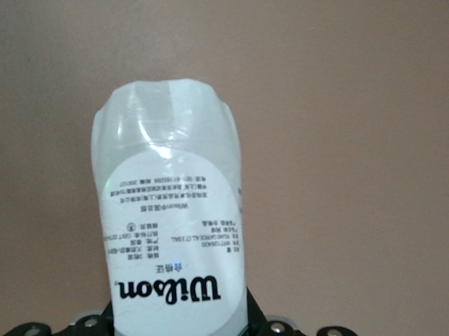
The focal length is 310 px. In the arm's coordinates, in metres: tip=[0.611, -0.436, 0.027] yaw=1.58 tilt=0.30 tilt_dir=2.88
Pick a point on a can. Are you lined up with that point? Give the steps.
Can: pixel (170, 230)
Where the gripper would land: (186, 309)
Error right in the image ≈ -0.006 m
Error up in the image ≈ 0.038 m
Image right, in the arm's axes = (cos(yaw), sin(yaw)) = (cos(1.58), sin(1.58)) = (-0.009, 1.000)
Image up, in the arm's axes = (-sin(yaw), cos(yaw)) = (-1.000, -0.009)
Move = error right * image right + error up * image up = -0.006 * (-0.009, 1.000) + 0.038 * (-1.000, -0.009) = (-0.038, -0.006) m
New position = tip + move = (0.611, -0.436) + (-0.038, -0.006) = (0.573, -0.442) m
Distance to move = sqrt((-0.038)^2 + (-0.006)^2) = 0.038 m
Lined up (within 0.02 m)? 0.038 >= 0.02, so no
